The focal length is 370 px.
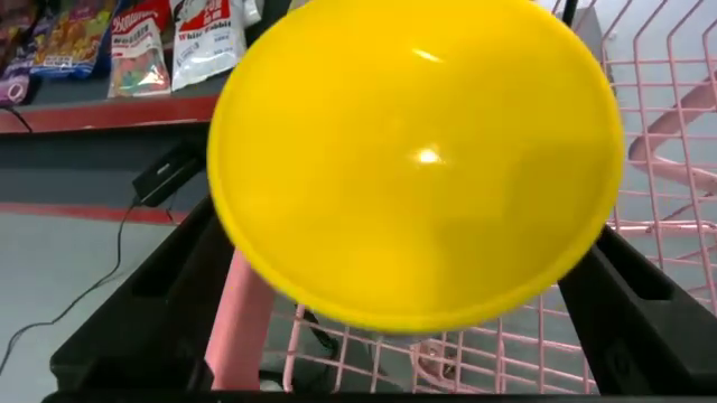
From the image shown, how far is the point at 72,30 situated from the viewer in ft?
2.153

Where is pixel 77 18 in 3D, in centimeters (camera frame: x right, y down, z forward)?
(-50.0, -33.9, 66.6)

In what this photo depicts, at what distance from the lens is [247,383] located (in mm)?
155

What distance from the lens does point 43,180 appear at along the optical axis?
49.56 inches

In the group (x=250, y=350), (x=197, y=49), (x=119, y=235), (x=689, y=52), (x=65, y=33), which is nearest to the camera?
(x=250, y=350)

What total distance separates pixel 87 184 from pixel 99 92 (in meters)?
0.700

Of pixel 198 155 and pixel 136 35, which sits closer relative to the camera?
pixel 136 35

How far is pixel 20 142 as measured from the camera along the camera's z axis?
4.460ft

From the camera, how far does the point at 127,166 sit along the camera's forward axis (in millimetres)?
1127

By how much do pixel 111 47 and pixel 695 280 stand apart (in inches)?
45.15

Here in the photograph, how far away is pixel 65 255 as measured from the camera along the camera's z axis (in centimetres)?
119.5

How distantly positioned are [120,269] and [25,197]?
1.698ft

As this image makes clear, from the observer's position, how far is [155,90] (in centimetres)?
57.3

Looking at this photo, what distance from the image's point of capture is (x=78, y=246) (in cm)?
118.4

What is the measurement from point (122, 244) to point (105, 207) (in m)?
0.123

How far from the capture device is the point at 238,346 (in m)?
0.151

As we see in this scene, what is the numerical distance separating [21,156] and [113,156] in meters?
0.486

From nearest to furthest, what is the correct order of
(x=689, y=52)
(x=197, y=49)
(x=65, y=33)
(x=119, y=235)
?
(x=197, y=49)
(x=65, y=33)
(x=689, y=52)
(x=119, y=235)

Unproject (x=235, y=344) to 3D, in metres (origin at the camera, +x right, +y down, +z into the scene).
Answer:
(-0.048, 0.057, 0.150)

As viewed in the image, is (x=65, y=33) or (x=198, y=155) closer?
(x=65, y=33)

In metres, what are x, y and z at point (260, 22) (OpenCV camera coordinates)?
(-0.141, -0.276, 0.554)

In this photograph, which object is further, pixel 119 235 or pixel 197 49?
pixel 119 235

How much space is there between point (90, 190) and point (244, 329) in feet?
4.192
